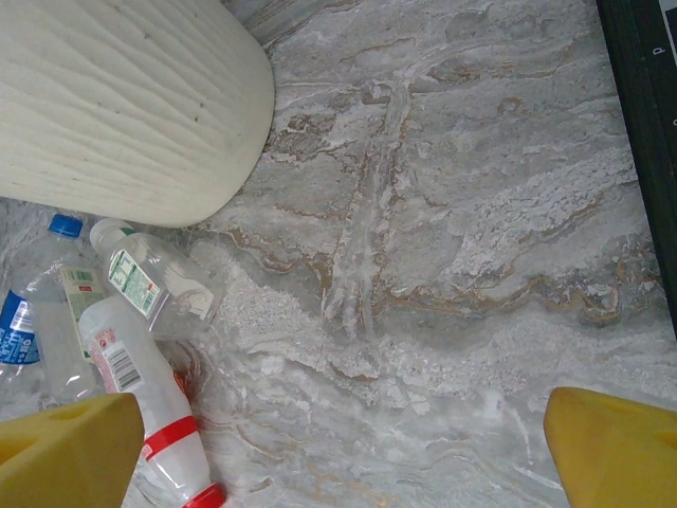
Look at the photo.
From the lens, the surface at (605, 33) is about 25.0 cm away.
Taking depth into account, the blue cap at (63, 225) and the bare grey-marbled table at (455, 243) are 44.2 cm apart.
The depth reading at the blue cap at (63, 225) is 47.2 cm.
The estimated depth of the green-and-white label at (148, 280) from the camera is 34.1 cm.
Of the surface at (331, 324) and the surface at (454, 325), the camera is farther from the surface at (331, 324).
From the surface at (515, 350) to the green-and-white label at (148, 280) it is 28.3 cm.
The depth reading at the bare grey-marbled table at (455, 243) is 27.8 cm.
